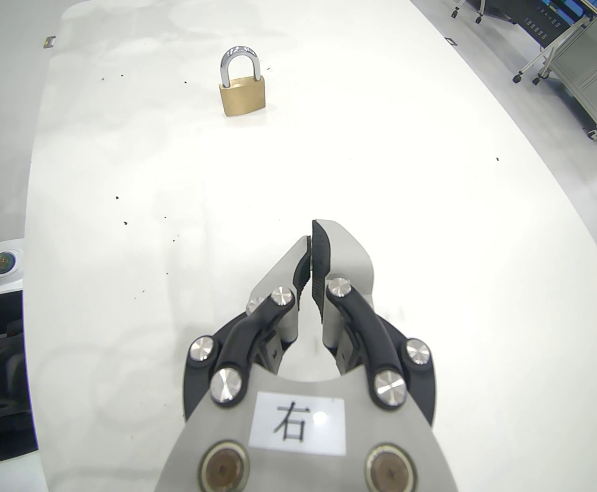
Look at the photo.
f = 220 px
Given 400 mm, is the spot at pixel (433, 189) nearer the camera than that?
Yes.
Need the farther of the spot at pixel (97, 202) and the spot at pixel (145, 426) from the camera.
I'd go with the spot at pixel (97, 202).
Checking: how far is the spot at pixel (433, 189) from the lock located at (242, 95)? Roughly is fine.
Roughly 222 mm.
